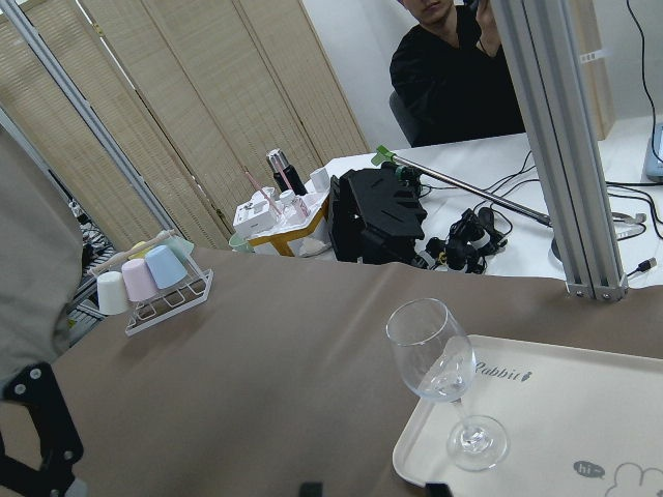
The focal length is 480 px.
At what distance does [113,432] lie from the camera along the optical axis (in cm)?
89.0

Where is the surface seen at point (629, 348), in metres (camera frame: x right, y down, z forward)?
(0.345, 0.118, 0.556)

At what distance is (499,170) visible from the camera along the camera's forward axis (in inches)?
49.14

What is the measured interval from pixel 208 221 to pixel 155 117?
0.452m

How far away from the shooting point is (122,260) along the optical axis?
115.8 centimetres

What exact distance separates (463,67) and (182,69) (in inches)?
47.72

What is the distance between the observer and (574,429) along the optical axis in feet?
1.680

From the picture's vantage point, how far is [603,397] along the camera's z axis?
526mm

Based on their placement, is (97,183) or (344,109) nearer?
(97,183)

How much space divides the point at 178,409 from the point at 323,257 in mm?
536

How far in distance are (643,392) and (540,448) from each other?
0.410ft

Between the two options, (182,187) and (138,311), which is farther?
(182,187)

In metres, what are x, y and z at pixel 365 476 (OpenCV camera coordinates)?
(0.039, 0.279, 0.581)

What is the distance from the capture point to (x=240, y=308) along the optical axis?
105.0 cm

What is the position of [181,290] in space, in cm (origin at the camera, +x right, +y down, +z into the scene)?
(-38.5, 11.1, 122.0)

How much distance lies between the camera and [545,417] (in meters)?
0.538

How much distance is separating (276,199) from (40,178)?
0.989 meters

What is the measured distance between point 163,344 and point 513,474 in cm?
81.2

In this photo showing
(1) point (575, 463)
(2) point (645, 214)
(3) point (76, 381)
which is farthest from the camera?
(3) point (76, 381)

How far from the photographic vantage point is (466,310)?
72.9cm

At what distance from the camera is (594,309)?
62.2 cm

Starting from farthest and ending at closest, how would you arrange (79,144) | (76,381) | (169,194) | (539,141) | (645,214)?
1. (169,194)
2. (79,144)
3. (76,381)
4. (645,214)
5. (539,141)

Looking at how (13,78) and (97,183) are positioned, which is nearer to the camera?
(13,78)
